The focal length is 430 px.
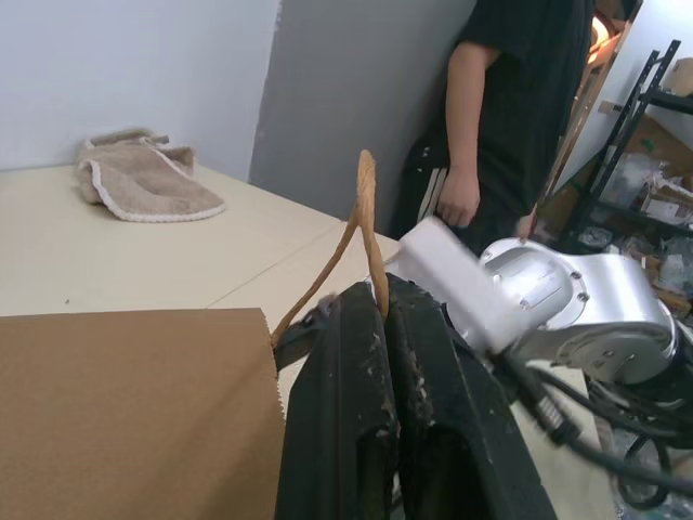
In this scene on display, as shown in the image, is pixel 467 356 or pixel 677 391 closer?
pixel 467 356

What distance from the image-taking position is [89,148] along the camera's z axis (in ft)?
1.960

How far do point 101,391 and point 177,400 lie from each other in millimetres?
20

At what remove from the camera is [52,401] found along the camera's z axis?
108 mm

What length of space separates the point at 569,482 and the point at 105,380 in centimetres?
35.7

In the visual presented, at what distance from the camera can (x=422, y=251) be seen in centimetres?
17.9

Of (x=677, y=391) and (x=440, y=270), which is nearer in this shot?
(x=440, y=270)

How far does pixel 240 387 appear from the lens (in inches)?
4.61

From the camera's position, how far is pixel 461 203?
0.878 meters

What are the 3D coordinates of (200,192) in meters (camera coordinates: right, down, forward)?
(-0.218, -0.106, 0.637)

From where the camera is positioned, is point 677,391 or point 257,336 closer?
point 257,336

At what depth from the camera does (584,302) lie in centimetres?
22.2

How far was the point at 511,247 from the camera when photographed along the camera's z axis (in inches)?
9.38

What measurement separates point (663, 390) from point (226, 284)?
38.7cm

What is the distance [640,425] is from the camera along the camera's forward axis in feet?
0.878

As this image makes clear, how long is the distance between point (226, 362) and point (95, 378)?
3.5 cm

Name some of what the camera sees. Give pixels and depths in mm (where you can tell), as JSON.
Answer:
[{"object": "cord handle", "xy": [363, 206]}, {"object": "person", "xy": [509, 107], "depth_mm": 899}]

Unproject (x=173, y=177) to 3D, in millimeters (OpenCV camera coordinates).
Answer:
(-259, -129, 636)
